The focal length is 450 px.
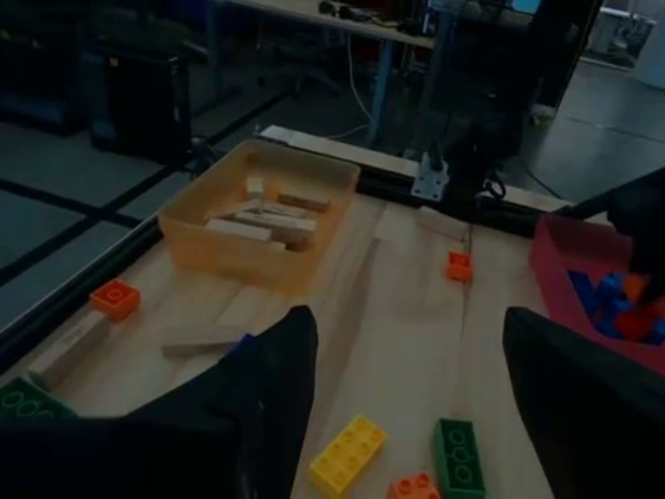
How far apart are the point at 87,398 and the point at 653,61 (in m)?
5.623

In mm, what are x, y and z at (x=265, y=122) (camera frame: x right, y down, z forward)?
(-439, -845, 3051)

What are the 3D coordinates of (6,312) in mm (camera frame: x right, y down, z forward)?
(-1028, 200, 1512)

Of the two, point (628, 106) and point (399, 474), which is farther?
point (628, 106)

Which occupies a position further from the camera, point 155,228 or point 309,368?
point 155,228

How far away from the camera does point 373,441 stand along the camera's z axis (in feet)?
1.195

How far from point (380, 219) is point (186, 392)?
633 mm

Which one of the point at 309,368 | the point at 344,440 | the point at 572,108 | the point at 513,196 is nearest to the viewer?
the point at 309,368

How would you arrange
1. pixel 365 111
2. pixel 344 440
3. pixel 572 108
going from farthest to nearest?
pixel 572 108 → pixel 365 111 → pixel 344 440

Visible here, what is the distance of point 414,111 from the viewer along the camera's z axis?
11.070 feet

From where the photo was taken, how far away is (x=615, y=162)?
314.5 cm

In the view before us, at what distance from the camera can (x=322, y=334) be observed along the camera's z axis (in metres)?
0.483

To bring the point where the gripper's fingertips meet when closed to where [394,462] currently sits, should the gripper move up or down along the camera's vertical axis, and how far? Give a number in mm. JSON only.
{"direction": "down", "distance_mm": 159}

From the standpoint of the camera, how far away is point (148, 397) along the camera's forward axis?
1.321 ft

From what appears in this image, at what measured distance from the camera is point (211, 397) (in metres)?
0.065

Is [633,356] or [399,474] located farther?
[633,356]

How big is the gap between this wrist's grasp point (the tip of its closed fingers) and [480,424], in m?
0.355

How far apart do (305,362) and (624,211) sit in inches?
19.31

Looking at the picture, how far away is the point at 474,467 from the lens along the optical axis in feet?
1.162

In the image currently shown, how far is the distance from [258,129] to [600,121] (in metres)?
2.890

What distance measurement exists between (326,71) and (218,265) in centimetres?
344.8

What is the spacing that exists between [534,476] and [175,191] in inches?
83.73

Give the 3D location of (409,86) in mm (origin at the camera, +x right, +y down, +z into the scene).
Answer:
(616, -1293, 3523)

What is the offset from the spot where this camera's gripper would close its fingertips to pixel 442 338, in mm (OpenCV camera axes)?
(104, 81, 389)

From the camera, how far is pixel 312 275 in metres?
0.549

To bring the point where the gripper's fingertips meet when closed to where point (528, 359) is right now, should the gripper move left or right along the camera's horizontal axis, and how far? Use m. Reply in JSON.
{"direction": "right", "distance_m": 0.020}

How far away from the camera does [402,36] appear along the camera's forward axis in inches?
96.60
